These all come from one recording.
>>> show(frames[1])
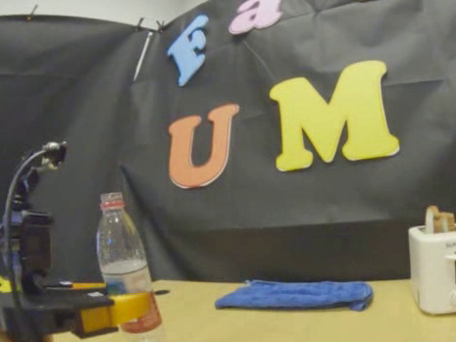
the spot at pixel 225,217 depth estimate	98.1 centimeters
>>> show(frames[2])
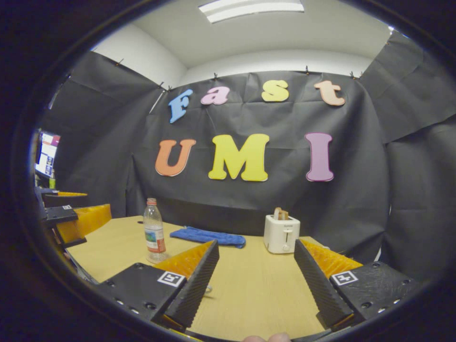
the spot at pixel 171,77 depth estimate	164.8 centimeters
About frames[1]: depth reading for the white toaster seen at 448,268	38.9 centimeters
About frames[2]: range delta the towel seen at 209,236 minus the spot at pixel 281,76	-31.7 centimeters
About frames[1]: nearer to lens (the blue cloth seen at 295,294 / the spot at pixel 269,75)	the blue cloth seen at 295,294
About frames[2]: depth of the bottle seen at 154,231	38.6 centimeters
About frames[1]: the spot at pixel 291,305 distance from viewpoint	59.3 centimeters
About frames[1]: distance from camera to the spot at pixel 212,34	129.2 centimeters
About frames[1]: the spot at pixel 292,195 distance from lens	84.9 centimeters
